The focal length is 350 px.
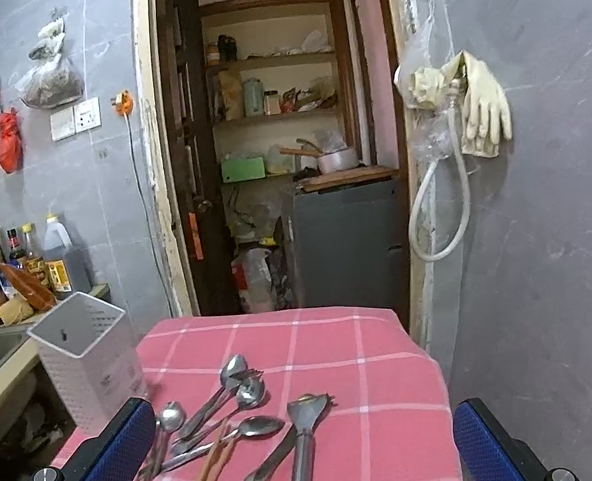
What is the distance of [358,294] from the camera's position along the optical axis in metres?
1.408

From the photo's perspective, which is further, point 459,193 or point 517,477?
point 459,193

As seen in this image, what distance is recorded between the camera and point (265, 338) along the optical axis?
0.547 metres

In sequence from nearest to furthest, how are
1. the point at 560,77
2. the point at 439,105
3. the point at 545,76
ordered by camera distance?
the point at 560,77 < the point at 545,76 < the point at 439,105

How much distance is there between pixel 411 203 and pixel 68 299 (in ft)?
2.918

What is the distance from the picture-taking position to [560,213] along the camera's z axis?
52.3 cm

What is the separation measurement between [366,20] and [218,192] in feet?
4.074

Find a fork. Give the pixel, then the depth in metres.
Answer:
[249, 375], 0.460 metres

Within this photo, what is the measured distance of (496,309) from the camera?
2.561 ft

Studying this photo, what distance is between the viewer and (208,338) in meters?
0.564

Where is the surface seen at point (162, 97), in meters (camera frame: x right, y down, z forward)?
(-0.371, -0.417, 0.896)

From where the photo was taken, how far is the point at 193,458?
0.325 m

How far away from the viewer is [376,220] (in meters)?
1.349

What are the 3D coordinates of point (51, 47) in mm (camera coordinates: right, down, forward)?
(-665, -576, 699)

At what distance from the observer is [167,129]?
0.930m

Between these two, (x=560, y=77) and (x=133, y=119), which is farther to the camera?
(x=133, y=119)

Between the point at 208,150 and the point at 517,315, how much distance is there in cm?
154.2

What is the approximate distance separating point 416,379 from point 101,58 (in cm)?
106.9
